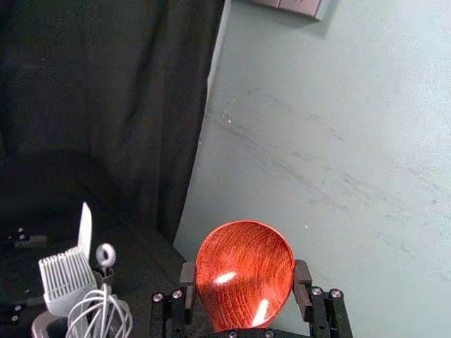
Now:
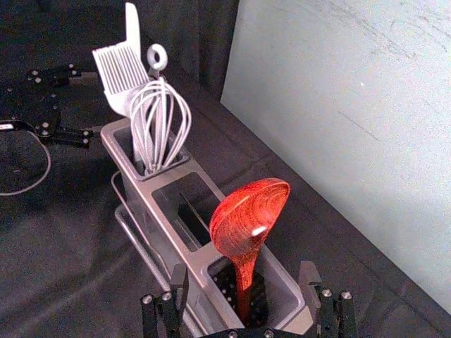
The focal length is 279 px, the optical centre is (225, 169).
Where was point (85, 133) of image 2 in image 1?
[17, 308]
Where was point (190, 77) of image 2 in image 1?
[146, 221]
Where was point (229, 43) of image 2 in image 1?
[187, 182]
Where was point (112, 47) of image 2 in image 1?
[60, 256]
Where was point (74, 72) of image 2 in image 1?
[22, 237]
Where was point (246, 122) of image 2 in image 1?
hidden
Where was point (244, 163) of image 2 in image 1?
[195, 321]
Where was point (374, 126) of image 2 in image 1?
[322, 266]
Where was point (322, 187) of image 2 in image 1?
[282, 327]
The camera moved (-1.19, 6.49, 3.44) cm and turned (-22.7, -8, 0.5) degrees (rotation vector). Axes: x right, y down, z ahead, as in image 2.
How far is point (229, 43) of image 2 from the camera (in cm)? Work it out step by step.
Match in image 1: (187, 182)
Lens distortion: small
Without the rotation = (187, 182) rotated by (22.7, 8, -0.5) degrees = (225, 68)
Disparity in y = 68 - 43 = 25 px
Pixels from centre = 68 - 169 = -101 px
Depth = (focal length × move down - pixels from centre × move ahead) / disparity = (279 × 6.49 - (-101) × 3.44) / 25 = (1810.71 - (-347.44)) / 25 = 2158.15 / 25 = 86.3 cm
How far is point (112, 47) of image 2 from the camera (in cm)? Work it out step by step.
Match in image 1: (60, 256)
Lens distortion: small
Without the rotation = (60, 256) rotated by (22.7, 8, -0.5) degrees = (115, 142)
Disparity in y = 142 - 47 = 95 px
Pixels from centre = 142 - 169 = -27 px
Depth = (focal length × move down - pixels from centre × move ahead) / disparity = (279 × 6.49 - (-27) × 3.44) / 95 = (1810.71 - (-92.88)) / 95 = 1903.59 / 95 = 20.0 cm
